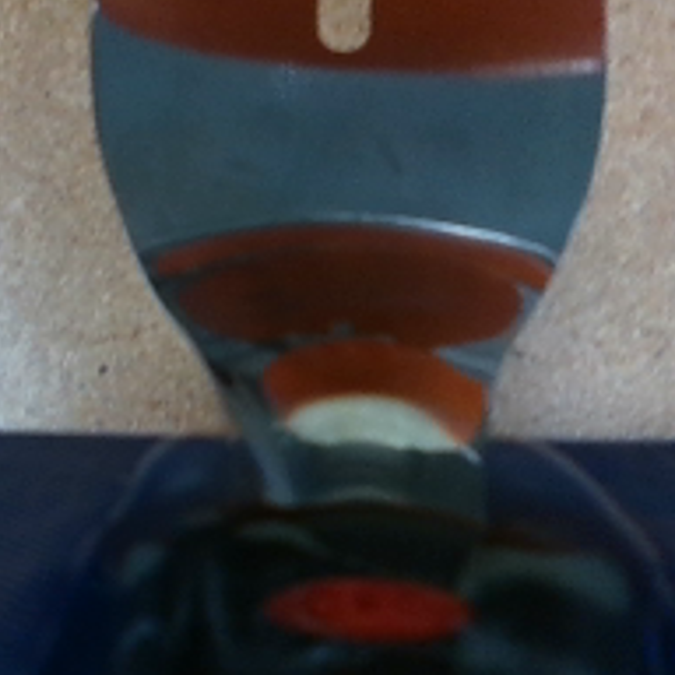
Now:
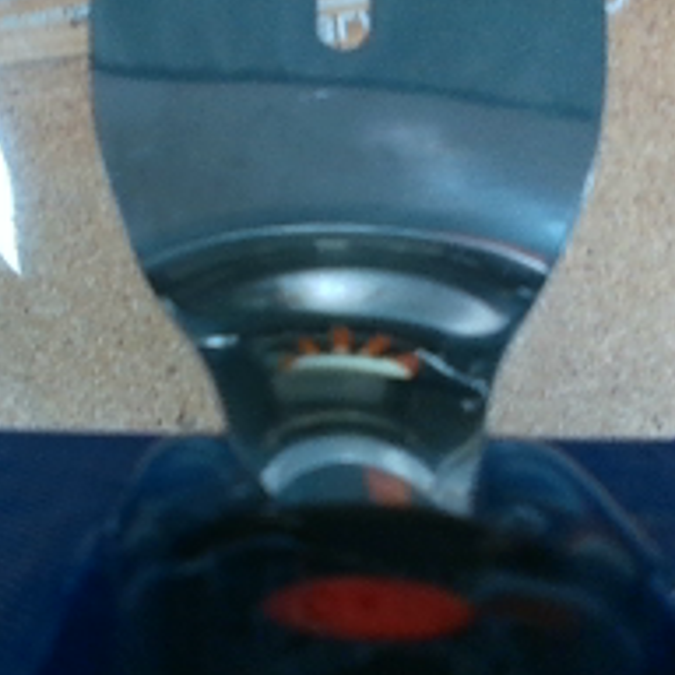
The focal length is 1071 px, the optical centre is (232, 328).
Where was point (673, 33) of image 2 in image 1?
out of view
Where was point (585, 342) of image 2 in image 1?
out of view
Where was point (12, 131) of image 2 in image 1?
out of view
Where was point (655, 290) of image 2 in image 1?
out of view
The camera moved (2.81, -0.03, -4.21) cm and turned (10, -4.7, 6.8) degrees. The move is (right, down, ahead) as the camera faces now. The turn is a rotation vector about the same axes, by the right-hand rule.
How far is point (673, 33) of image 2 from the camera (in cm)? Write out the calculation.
Match in image 1: out of view, so can't triangulate
Estimated depth ≈ 25.9 cm
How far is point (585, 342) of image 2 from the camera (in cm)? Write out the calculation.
Match in image 1: out of view, so can't triangulate
Estimated depth ≈ 24.7 cm
